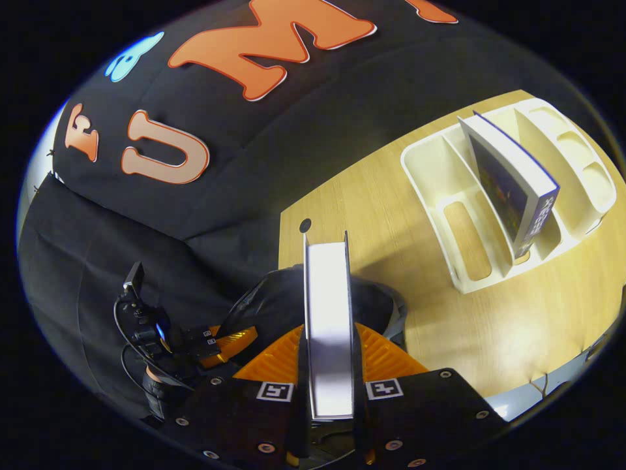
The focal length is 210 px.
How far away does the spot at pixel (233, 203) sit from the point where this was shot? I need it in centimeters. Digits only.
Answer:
77.3
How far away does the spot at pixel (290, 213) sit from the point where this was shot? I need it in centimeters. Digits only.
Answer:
83.5
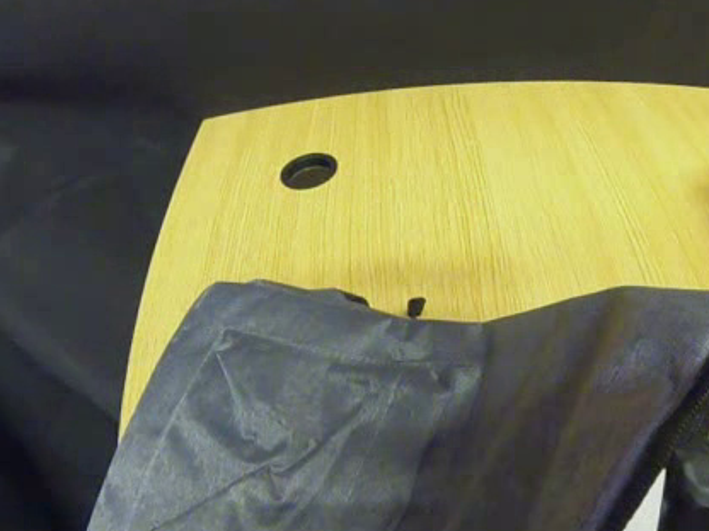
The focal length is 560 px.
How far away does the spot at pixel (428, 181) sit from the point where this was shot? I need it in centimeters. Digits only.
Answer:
52.1
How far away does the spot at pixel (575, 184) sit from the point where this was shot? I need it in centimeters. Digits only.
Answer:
49.2
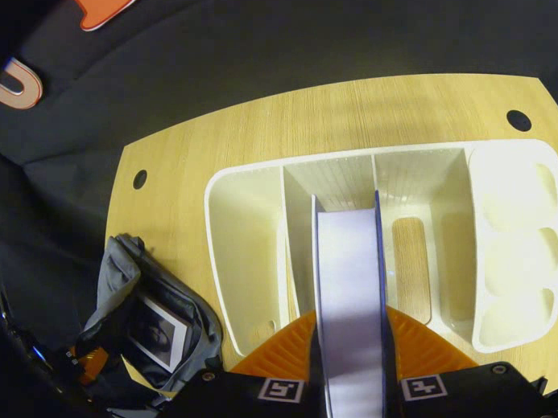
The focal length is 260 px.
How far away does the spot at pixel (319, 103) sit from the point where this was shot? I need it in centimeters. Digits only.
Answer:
45.5
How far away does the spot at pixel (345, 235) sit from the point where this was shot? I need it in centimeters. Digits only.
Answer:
13.2
